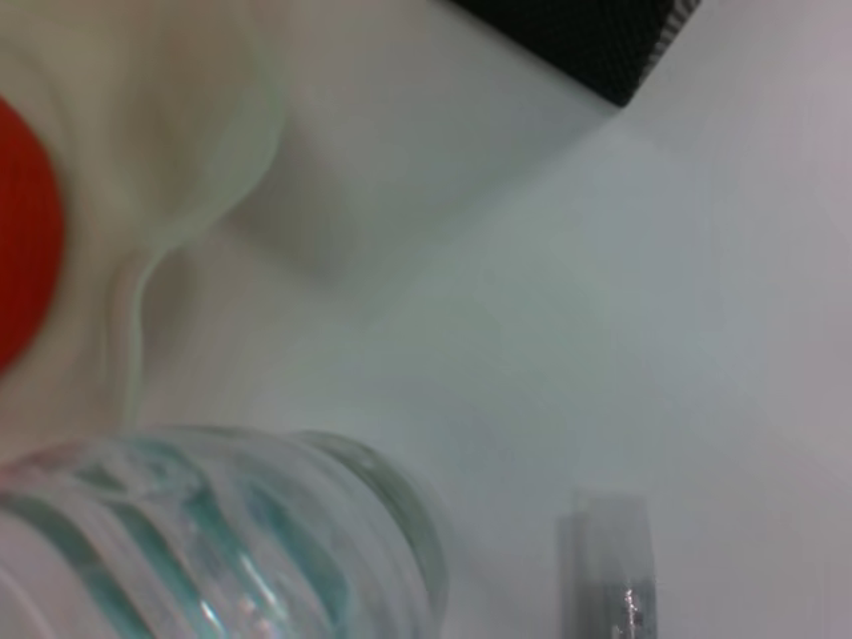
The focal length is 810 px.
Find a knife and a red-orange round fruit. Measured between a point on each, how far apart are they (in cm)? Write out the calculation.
Knife: at (606, 567), depth ≈ 19.3 cm
Red-orange round fruit: at (23, 248), depth ≈ 19.3 cm
Offset across the image ≈ 15.7 cm
Depth offset = 19.3 - 19.3 = 0.0 cm
Distance = sqrt(offset across the image^2 + depth offset^2) = sqrt(15.7^2 + 0.0^2) = 15.7 cm
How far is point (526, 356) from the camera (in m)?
0.201
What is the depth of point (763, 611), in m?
0.190
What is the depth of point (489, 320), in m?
0.203
